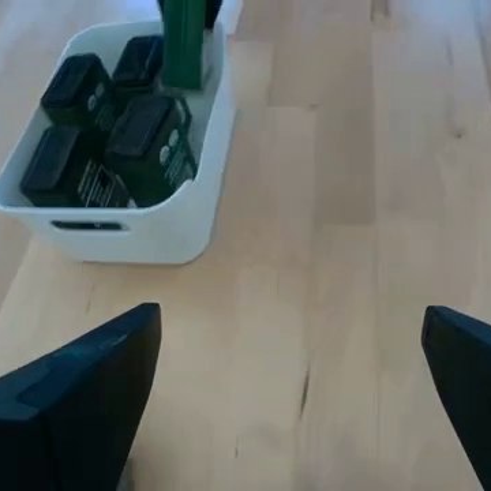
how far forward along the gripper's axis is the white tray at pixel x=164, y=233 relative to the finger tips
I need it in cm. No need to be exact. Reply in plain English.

Looking down the gripper's axis, the fingertips are behind the white tray at pixel x=164, y=233 by 18 cm.

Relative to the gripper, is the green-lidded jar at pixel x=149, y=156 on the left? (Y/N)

Y

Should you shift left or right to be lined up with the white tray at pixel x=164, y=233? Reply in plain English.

Aligning the TCP with the white tray at pixel x=164, y=233 requires a shift to the left.

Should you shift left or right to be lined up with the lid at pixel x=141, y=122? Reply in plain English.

The lid at pixel x=141, y=122 is positioned to the gripper's left.

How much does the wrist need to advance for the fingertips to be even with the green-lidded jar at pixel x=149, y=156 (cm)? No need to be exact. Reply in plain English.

Along where the gripper points, the separation between its tips and the green-lidded jar at pixel x=149, y=156 is 19 cm.

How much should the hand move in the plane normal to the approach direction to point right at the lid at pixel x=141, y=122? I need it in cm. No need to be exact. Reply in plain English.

Aligning the claw with the lid at pixel x=141, y=122 in gripper coordinates takes 8 cm to the left and 4 cm up.

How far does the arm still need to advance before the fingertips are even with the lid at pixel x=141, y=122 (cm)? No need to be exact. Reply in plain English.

The along-axis distance from the fingertips to the lid at pixel x=141, y=122 works out to 21 cm.

